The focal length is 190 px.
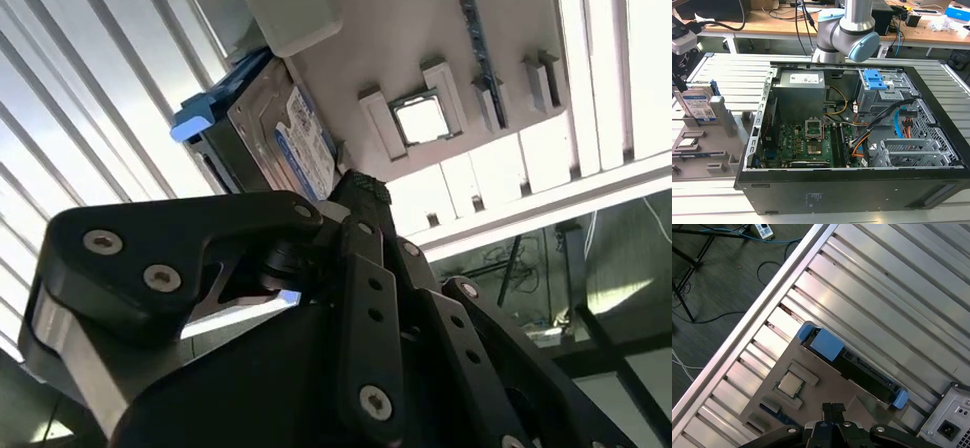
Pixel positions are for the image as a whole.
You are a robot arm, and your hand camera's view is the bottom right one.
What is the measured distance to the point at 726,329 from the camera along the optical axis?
1173mm

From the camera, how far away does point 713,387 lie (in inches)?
12.97

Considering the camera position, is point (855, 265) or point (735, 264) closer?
point (855, 265)

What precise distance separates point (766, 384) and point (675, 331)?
3.857 feet

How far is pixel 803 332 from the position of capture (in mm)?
172

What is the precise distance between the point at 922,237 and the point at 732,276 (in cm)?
112.8

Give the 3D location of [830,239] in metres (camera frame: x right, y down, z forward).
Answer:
(0.017, -0.174, 0.344)

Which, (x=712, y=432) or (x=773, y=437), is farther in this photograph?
(x=712, y=432)

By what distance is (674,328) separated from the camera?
45.84 inches

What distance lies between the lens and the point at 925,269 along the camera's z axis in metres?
0.345

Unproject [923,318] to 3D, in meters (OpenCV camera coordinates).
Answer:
(0.184, -0.032, 0.341)

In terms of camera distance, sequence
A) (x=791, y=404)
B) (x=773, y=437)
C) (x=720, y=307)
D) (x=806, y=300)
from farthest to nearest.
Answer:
1. (x=720, y=307)
2. (x=806, y=300)
3. (x=791, y=404)
4. (x=773, y=437)

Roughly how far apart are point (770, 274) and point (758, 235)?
25.7 cm

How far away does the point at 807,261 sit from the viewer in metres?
0.342

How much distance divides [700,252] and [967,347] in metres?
1.368

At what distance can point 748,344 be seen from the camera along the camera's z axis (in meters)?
0.336

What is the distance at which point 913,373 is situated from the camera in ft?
1.102
